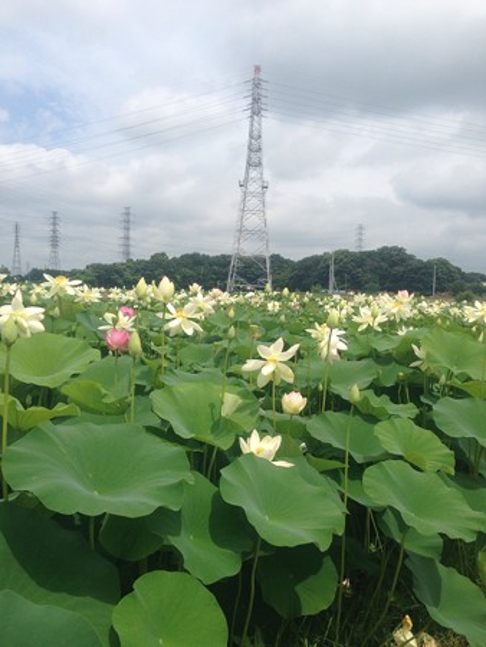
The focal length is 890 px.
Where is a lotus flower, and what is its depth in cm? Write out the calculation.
Position in the image: (272, 363)
Edges: (242, 370), (298, 347)
Size in pixels = sqrt((298 - 242)^2 + (370 - 347)^2) = 61 px
Physical size ≈ 20.6 cm
Depth = focal length * physical size / size in pixels = 890 * 20.6 / 61 = 300.6 cm
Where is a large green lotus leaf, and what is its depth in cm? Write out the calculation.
Position in the image: (98, 469)
Edges: (3, 462), (191, 478)
Size in pixels = sqrt((191 - 3)^2 + (478 - 462)^2) = 189 px
Physical size ≈ 50.2 cm
Depth = focal length * physical size / size in pixels = 890 * 50.2 / 189 = 236.4 cm
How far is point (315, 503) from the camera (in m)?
2.475
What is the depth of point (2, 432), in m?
2.619
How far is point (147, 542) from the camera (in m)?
2.327
